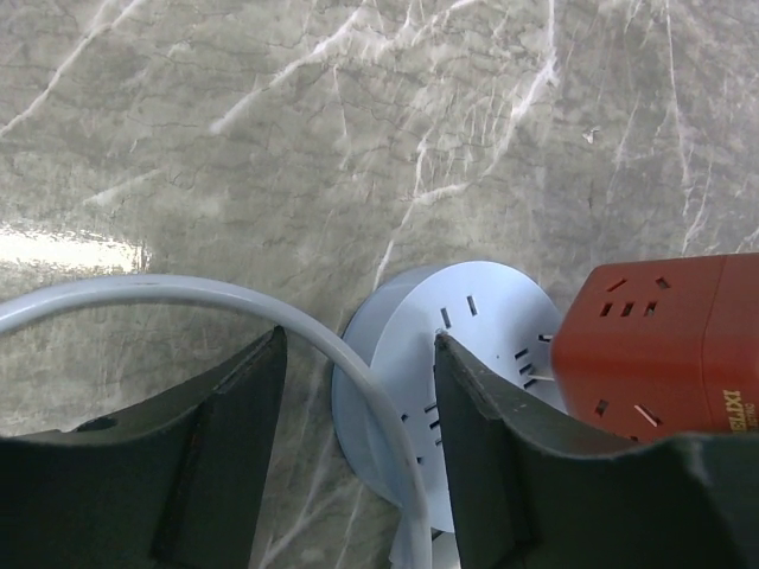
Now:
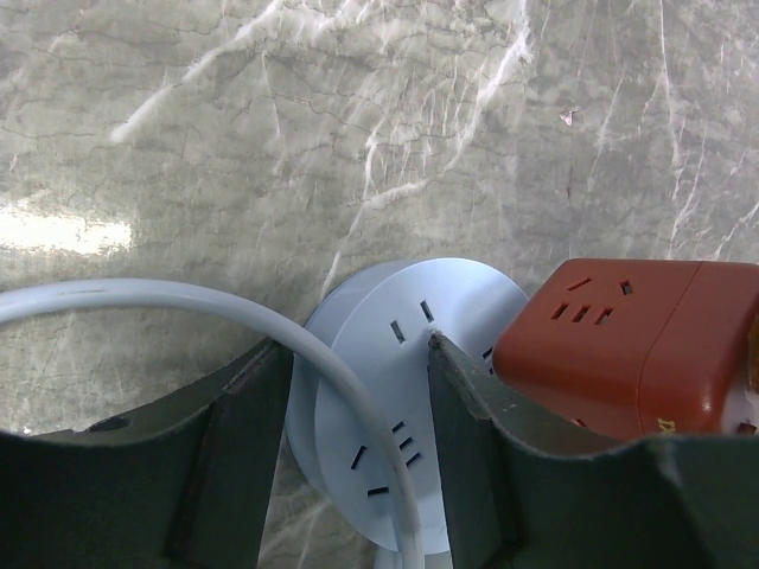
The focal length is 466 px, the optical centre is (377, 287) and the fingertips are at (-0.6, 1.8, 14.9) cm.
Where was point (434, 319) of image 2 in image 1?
[477, 313]
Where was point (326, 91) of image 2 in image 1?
[385, 101]
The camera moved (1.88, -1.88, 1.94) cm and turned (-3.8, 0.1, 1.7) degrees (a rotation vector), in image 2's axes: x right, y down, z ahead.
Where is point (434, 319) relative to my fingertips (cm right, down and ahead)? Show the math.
Match in image 1: (477, 313)
Lens distortion: small
Without the rotation = (477, 313) rotated by (3.8, -0.1, -1.7) degrees = (476, 279)
Disparity in x = 476 - 434 = 42 px
Pixels from centre = 476 - 377 = 99 px
Depth = (focal length × move right - pixels from centre × move ahead) / disparity = (466 × 1.88 - 99 × 1.94) / 42 = (876.08 - 192.06) / 42 = 684.02 / 42 = 16.3 cm
Right of the camera = (x - centre x) × depth / focal length = (434 - 377) × 16.3 / 466 = 2.0 cm
Down from the camera = (y - centre y) × depth / focal length = (319 - 287) × 16.3 / 466 = 1.1 cm
From the fingertips = (right, down, depth) - fingertips = (2.0, 1.1, 16.3) - (-0.6, 1.8, 14.9) = (2.6, -0.7, 1.4) cm
If I closed now, would that point be between the fingertips? maybe
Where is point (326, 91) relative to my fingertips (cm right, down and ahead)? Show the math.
Match in image 1: (385, 101)
Lens distortion: small
Without the rotation = (385, 101) rotated by (3.8, -0.1, -1.7) degrees = (378, 64)
Disparity in x = 378 - 326 = 52 px
Pixels from centre = 378 - 377 = 1 px
Depth = (focal length × move right - pixels from centre × move ahead) / disparity = (466 × 1.88 - 1 × 1.94) / 52 = (876.08 - 1.94) / 52 = 874.14 / 52 = 16.8 cm
Right of the camera = (x - centre x) × depth / focal length = (326 - 377) × 16.8 / 466 = -1.8 cm
Down from the camera = (y - centre y) × depth / focal length = (91 - 287) × 16.8 / 466 = -7.1 cm
From the fingertips = (right, down, depth) - fingertips = (-1.8, -7.1, 16.8) - (-0.6, 1.8, 14.9) = (-1.2, -8.9, 1.9) cm
If I closed now, would that point be between the fingertips? no
